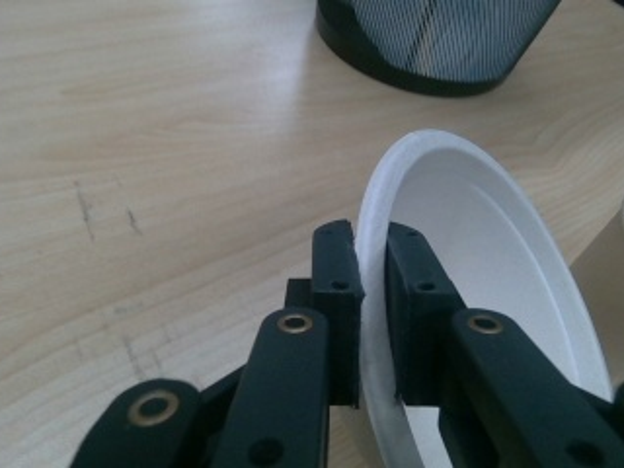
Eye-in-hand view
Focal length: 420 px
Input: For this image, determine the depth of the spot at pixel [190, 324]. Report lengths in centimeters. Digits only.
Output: 20.1
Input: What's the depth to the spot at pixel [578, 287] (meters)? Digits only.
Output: 0.197
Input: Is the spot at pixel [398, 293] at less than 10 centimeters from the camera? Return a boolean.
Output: True
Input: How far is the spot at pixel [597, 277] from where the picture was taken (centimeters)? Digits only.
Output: 18.4
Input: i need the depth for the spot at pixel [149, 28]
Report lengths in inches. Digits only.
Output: 13.2
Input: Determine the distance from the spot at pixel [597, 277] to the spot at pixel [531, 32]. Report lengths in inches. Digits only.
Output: 9.0
